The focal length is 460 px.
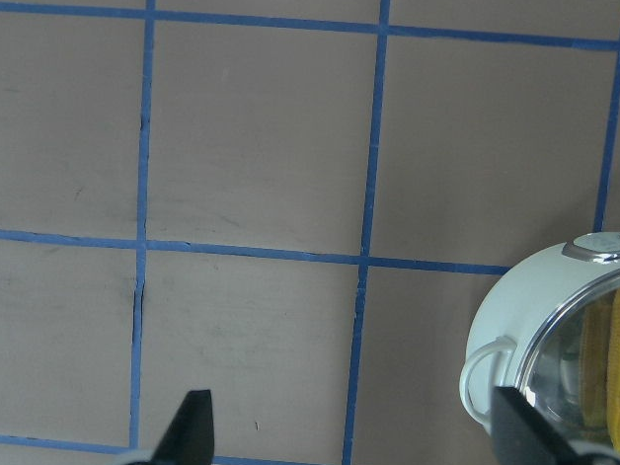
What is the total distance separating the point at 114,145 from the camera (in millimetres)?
483

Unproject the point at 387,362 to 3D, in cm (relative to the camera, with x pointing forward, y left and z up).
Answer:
(49.5, -8.4, -14.1)

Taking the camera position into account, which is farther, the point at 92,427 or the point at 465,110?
the point at 92,427

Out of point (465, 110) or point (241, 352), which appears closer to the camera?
point (465, 110)

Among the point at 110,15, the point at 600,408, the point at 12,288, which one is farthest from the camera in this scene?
the point at 12,288

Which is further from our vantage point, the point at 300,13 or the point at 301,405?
the point at 301,405

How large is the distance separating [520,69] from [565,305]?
24.9cm

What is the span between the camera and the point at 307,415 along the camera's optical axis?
0.504 m

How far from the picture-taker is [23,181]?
19.30 inches

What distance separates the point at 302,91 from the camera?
470mm

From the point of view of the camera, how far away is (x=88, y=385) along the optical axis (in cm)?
51.0

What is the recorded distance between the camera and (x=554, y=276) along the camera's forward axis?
0.381 meters

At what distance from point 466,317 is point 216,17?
40.7cm

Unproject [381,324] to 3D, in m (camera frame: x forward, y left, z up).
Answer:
(0.491, -0.077, -0.099)

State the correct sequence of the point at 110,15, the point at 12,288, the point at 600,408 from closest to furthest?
1. the point at 600,408
2. the point at 110,15
3. the point at 12,288

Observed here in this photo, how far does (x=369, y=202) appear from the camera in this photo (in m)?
0.479

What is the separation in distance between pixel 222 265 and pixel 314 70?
0.225m

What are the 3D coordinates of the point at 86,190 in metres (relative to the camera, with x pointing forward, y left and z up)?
(0.489, 0.238, 0.045)

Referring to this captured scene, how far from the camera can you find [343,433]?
1.654 feet

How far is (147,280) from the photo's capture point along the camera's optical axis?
49.6 cm

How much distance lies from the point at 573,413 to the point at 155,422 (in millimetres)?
437

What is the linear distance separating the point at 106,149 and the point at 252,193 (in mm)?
161

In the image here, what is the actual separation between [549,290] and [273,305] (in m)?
0.266
